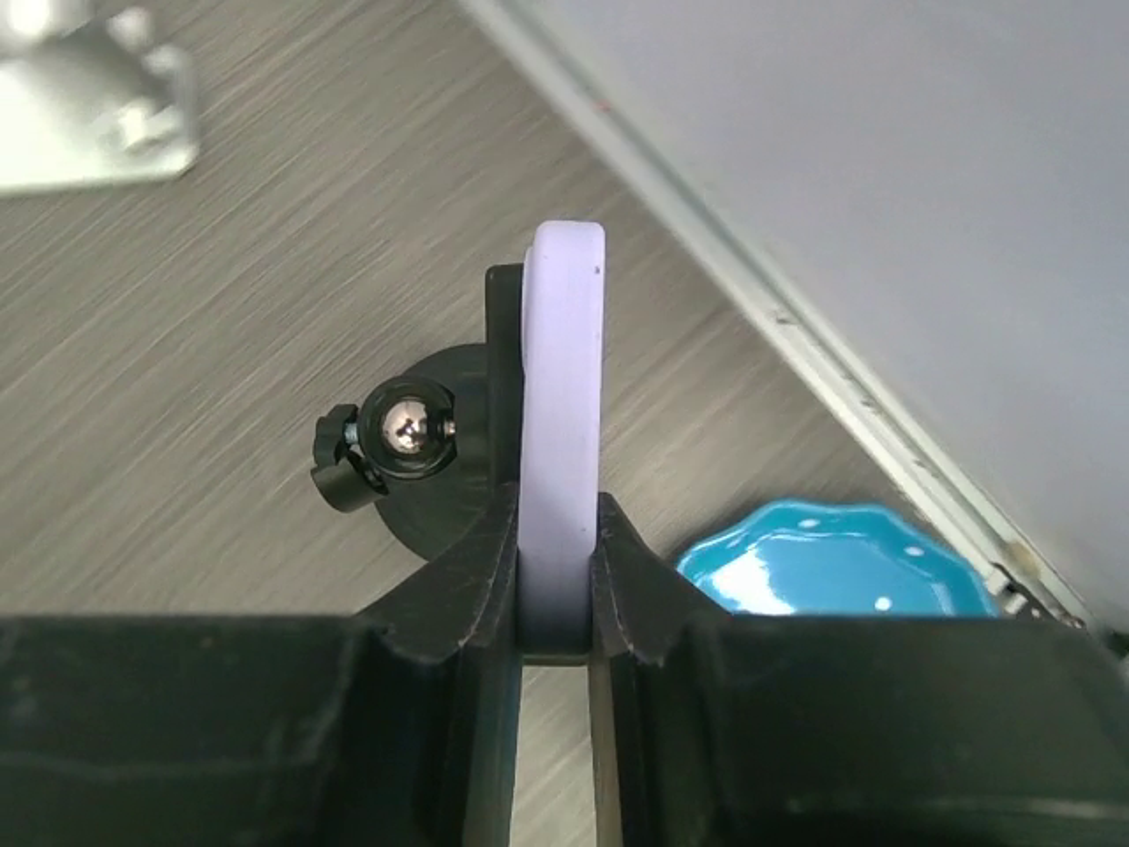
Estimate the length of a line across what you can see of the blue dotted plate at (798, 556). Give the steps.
True span ≈ 13.7 cm
Edges: (683, 556), (962, 559)
Apparent span = √((962 - 683)² + (559 - 556)²) = 279 px
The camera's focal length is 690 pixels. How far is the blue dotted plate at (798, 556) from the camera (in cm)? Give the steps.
Distance = focal length × true span / apparent span = 690 × 13.7 / 279 = 33.9 cm
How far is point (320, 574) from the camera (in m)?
0.34
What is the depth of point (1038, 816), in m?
0.03
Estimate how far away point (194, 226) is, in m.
0.35
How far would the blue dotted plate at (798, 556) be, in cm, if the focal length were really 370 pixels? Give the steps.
Distance = focal length × true span / apparent span = 370 × 13.7 / 279 = 18.2 cm
